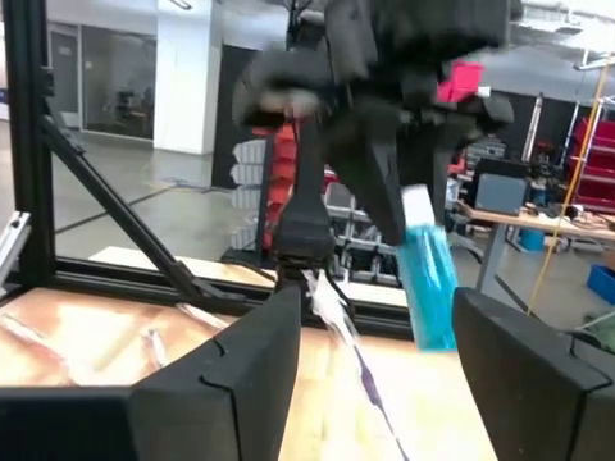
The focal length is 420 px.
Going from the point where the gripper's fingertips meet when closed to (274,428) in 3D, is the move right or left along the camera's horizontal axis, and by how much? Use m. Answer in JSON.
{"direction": "left", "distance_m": 0.025}

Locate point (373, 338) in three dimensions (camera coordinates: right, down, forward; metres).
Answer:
(0.094, 0.152, 0.575)

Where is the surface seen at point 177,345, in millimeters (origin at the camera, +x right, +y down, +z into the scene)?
(-156, 139, 509)

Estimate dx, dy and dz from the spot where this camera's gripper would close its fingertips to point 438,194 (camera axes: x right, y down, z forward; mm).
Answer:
(63, -42, 141)

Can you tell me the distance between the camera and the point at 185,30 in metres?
4.682

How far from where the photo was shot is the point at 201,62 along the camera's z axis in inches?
186.76

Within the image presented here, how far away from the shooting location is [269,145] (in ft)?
8.372

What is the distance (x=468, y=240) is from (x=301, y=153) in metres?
3.264

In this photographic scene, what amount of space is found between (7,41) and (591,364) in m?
0.653

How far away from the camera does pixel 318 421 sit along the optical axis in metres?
0.406

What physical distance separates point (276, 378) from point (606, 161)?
487.2 cm

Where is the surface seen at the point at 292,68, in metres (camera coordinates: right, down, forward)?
(-0.007, -0.080, 0.204)

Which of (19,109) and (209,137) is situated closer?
(19,109)

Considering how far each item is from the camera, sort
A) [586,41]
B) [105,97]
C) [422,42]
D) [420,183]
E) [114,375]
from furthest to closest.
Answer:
[105,97] → [586,41] → [114,375] → [420,183] → [422,42]

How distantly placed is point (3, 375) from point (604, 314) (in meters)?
3.238

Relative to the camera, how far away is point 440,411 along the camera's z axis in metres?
0.439

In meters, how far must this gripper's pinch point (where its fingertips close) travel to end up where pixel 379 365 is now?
0.439

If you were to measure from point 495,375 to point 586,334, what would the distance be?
63.0cm

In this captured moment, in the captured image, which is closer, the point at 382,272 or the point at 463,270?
the point at 382,272

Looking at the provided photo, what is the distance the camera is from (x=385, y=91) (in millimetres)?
235

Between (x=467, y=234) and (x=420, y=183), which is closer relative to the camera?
(x=420, y=183)

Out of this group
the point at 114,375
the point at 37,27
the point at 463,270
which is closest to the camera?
the point at 114,375

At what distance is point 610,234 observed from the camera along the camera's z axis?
1967 mm

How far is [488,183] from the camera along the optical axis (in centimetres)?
202.8

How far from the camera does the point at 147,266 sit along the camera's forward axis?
0.679m

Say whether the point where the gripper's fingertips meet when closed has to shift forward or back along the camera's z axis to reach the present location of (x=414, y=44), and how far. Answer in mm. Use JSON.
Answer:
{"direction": "forward", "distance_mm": 112}

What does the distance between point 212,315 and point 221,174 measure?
4.243m
